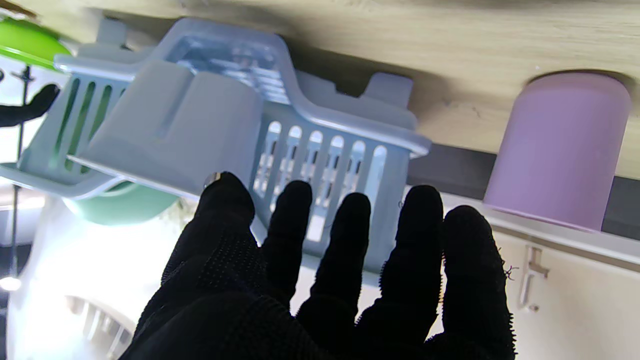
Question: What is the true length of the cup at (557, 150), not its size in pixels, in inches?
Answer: 4.2 inches.

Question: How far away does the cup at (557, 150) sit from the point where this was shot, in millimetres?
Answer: 180 millimetres.

